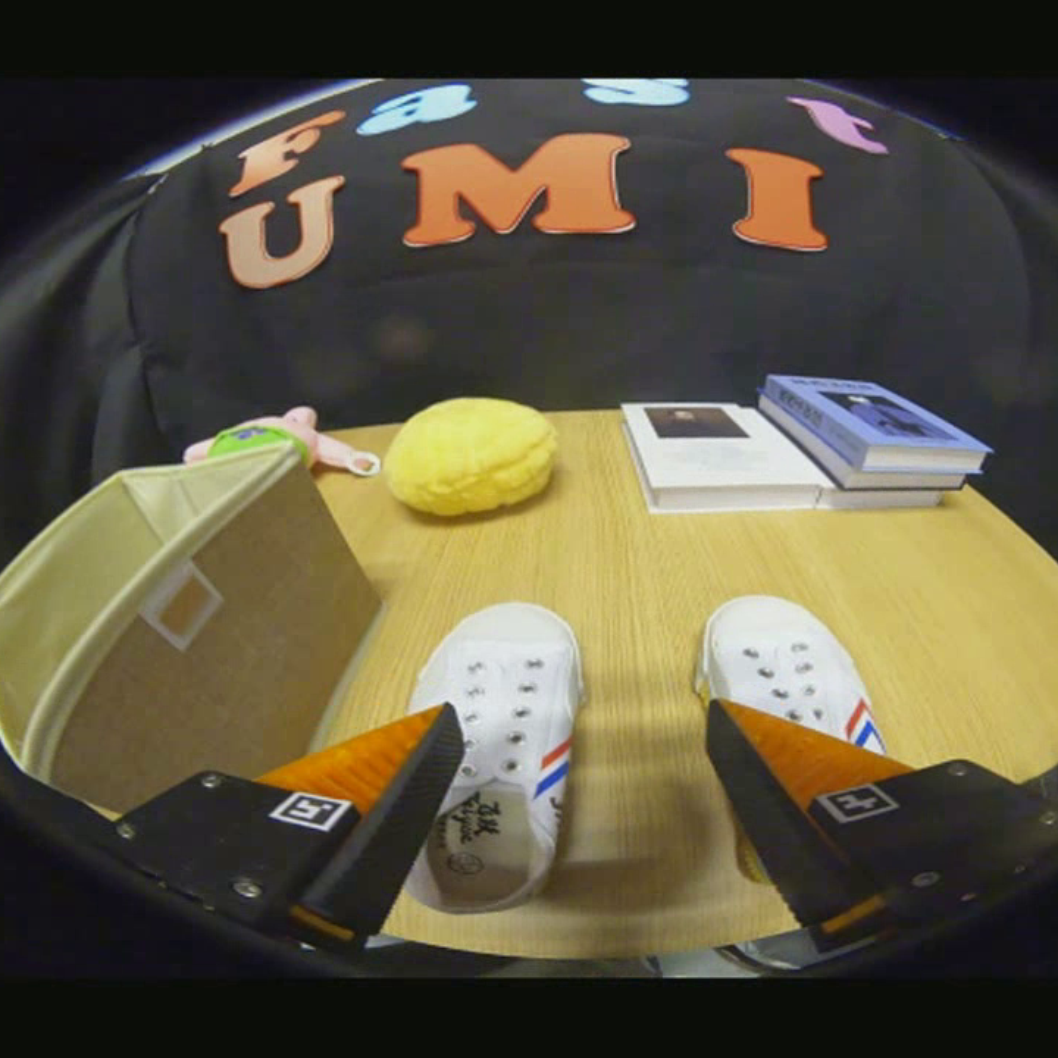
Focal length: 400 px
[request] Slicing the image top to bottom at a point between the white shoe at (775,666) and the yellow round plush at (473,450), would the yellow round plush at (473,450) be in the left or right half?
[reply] left
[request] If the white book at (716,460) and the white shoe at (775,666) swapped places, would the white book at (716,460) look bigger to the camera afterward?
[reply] yes
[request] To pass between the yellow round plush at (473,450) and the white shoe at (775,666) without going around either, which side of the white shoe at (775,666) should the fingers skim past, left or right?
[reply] left
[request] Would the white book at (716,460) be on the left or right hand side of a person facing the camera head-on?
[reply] left
